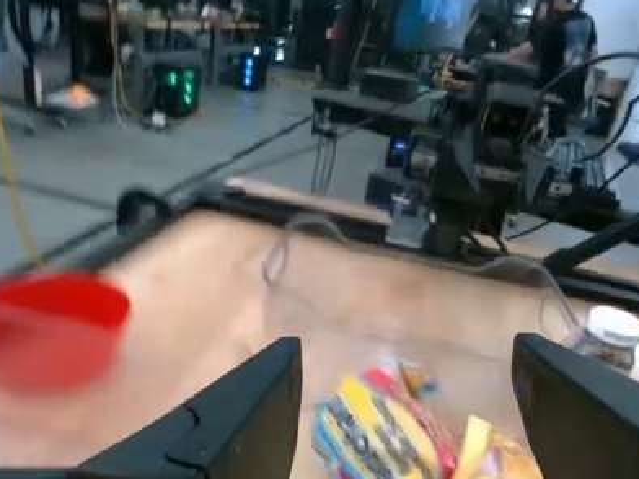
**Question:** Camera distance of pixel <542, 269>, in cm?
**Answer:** 71.4

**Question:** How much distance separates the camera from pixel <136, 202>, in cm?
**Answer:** 72.2

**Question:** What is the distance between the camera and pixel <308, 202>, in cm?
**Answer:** 86.2

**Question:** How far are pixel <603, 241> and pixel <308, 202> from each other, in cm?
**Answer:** 44.4

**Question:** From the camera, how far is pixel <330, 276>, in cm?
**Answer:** 64.9

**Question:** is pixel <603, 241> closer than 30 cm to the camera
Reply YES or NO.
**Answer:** NO

